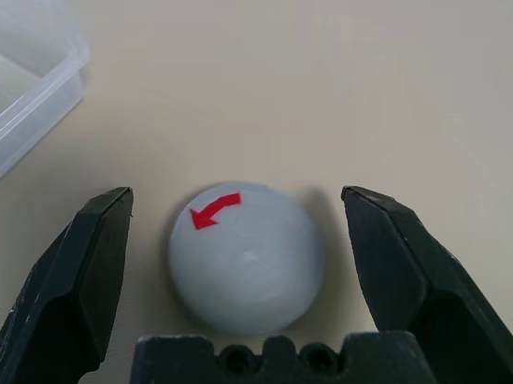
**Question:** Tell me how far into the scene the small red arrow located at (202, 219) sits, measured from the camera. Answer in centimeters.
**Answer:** Close to 12.6 cm.

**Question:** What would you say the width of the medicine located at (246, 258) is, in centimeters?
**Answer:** The medicine located at (246, 258): about 5.1 cm.

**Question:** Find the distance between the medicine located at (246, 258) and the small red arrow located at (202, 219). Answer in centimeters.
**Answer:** Just about 2.0 cm.

